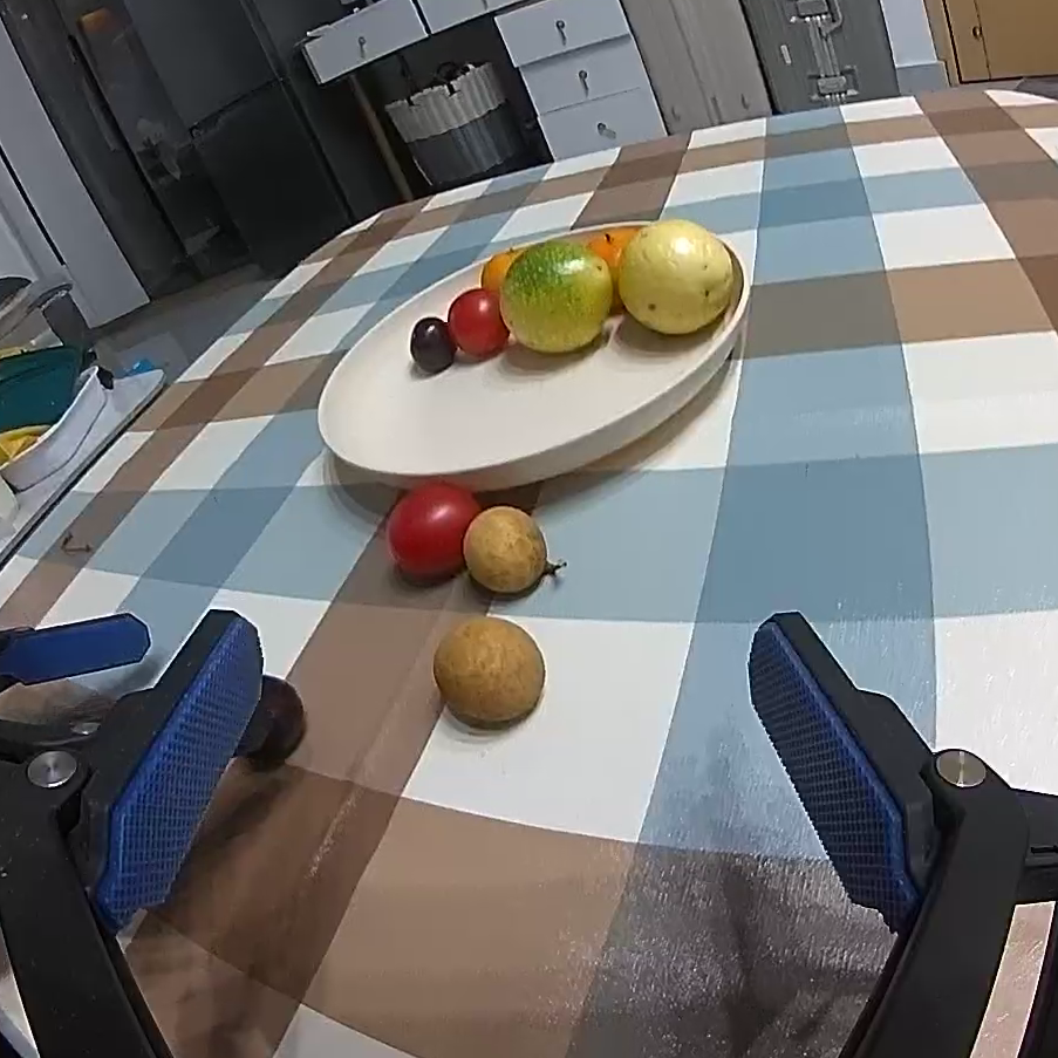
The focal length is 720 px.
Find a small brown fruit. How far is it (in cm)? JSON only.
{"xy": [505, 547], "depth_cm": 19.1}
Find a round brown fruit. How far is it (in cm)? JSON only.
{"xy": [487, 670], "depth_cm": 15.5}
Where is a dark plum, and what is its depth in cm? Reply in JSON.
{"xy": [277, 721], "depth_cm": 17.6}
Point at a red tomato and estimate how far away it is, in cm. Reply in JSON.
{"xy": [432, 527], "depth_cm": 20.7}
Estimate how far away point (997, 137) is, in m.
0.34
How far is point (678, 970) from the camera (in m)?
0.10
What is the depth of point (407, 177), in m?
2.33
